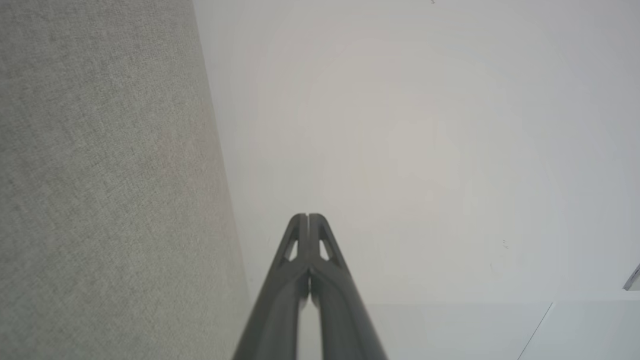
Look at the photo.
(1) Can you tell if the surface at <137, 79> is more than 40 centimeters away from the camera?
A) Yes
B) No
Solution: B) No
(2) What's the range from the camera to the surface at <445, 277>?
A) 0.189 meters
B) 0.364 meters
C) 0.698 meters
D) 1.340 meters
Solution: C) 0.698 meters
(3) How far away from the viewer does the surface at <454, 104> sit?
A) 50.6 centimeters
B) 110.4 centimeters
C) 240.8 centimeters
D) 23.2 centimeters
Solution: A) 50.6 centimeters
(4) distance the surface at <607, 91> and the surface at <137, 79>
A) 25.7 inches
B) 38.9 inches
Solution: A) 25.7 inches
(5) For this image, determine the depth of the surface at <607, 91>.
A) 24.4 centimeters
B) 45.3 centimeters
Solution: B) 45.3 centimeters
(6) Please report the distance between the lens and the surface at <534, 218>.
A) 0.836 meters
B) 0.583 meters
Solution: B) 0.583 meters
